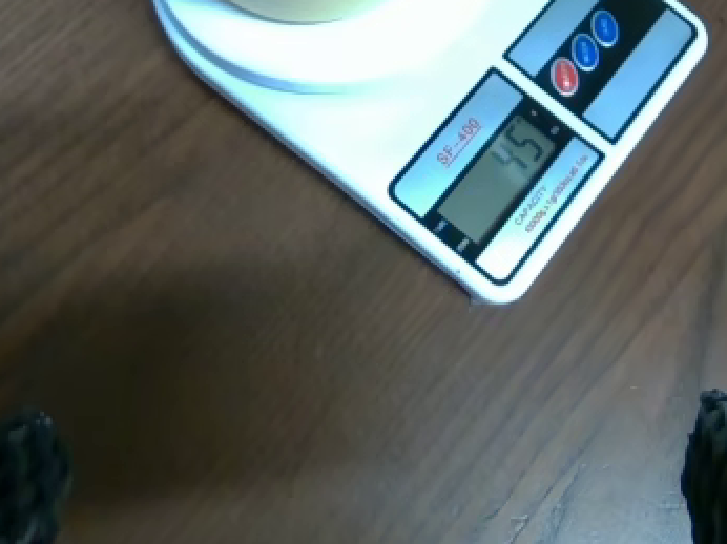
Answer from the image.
TCP approach distance the display located at x=517, y=152: 16.9 centimetres
required lateral move for the scale located at x=471, y=99: right
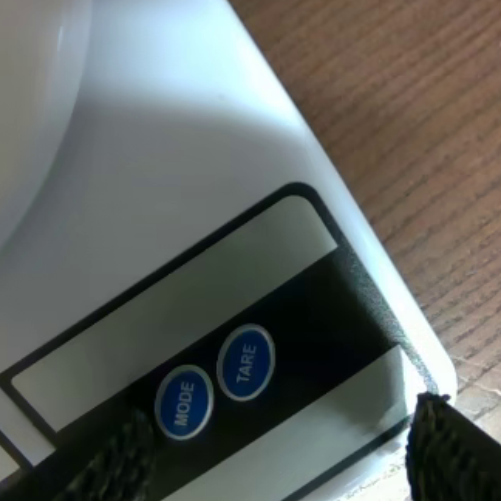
TCP approach distance the scale located at x=189, y=296: 0.9 centimetres
required lateral move for the scale located at x=189, y=296: left
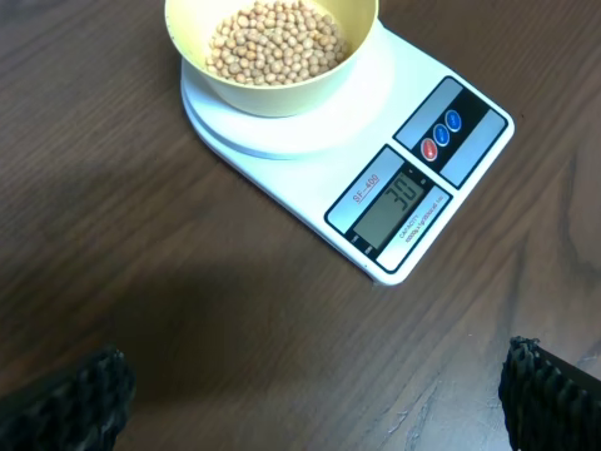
TCP approach distance the display located at x=405, y=193: 16.9 centimetres
required lateral move for the bowl located at x=189, y=36: left
